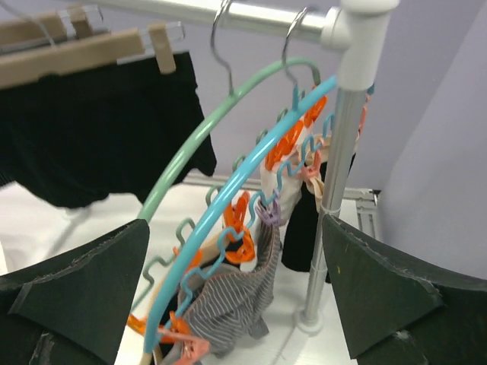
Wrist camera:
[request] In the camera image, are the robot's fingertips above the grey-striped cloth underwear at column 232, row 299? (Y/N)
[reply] Y
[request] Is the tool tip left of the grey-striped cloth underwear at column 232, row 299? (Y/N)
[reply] N
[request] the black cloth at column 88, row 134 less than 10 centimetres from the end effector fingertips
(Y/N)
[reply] N
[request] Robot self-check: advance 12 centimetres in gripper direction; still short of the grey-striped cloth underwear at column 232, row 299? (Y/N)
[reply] N
